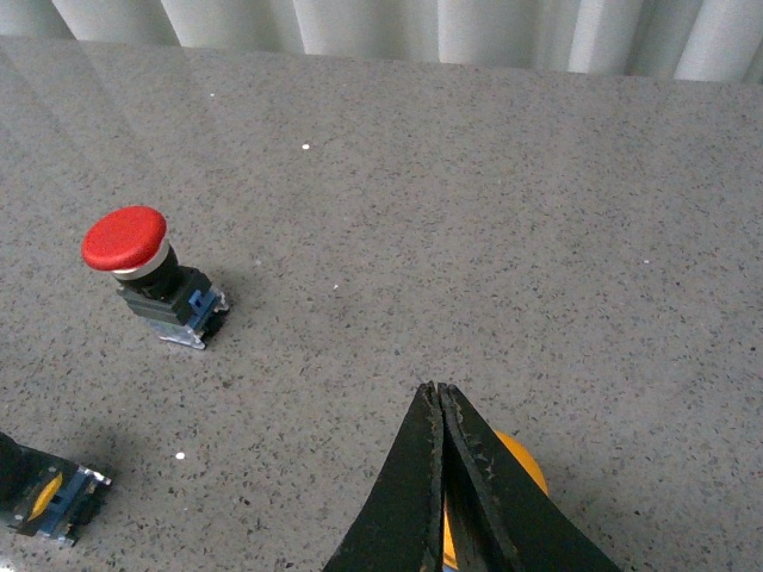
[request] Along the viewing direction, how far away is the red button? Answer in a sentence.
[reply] The camera is 21.6 centimetres from the red button.
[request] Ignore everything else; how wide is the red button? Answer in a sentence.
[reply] I'd say 3.7 centimetres.
